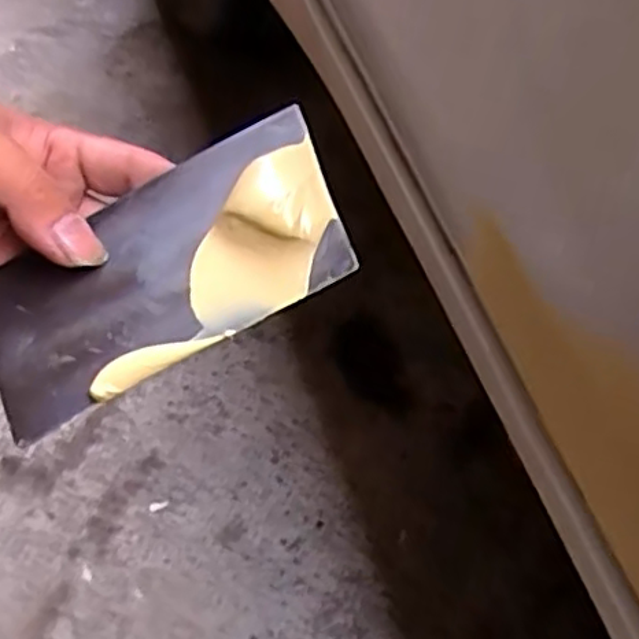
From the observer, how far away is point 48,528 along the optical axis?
2.174ft

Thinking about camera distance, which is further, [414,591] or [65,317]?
[414,591]

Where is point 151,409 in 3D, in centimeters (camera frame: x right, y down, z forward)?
(-15.6, 8.3, 74.9)

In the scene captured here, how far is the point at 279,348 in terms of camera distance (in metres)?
0.817

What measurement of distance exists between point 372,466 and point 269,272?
492 millimetres

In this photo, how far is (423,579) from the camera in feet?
2.156

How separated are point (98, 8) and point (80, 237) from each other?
37.09 inches

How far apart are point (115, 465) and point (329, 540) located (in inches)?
7.72

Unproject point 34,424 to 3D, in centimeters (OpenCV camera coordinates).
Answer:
(-9.4, 3.5, 26.6)

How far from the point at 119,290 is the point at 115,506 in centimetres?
43.9

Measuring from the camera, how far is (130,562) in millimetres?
652

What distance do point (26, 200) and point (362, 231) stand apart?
60.7cm

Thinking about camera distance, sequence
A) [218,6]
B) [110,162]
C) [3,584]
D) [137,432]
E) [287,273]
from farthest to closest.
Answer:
[218,6] > [137,432] > [3,584] > [110,162] > [287,273]

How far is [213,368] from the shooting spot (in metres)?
0.788

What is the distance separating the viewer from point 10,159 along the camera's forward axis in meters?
0.273

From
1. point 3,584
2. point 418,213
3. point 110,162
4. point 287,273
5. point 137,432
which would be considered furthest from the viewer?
point 137,432

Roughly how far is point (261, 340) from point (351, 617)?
0.959 ft

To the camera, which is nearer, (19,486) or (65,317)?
(65,317)

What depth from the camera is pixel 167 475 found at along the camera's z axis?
0.704 meters

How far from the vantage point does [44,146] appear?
29.9 centimetres

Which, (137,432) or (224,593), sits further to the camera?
(137,432)

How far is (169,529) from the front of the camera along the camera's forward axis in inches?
26.46

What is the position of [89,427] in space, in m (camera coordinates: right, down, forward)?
(-0.206, 0.097, 0.722)
